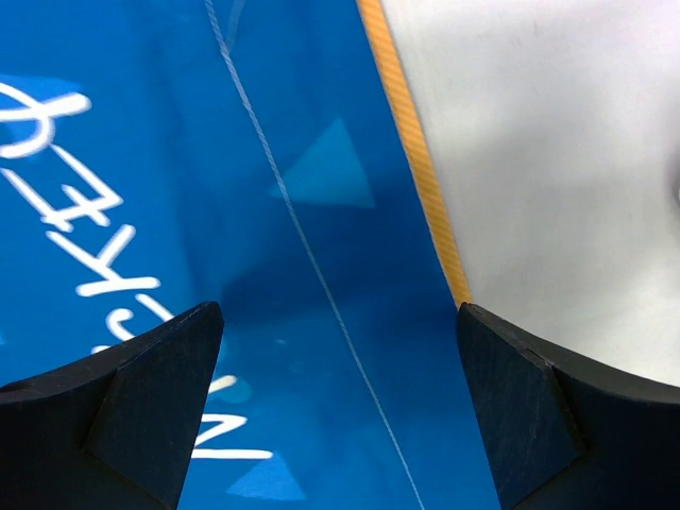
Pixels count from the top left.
The mat at (266, 213) sits deeper in the scene than point (29, 475), by 8.3 centimetres.
Comparing how far point (187, 27) and point (104, 462) are from the camera, the nearer is point (104, 462).
Point (222, 407) sits 16.9 centimetres from the camera.
The camera's distance to point (217, 71) comes out to 13.2 centimetres.
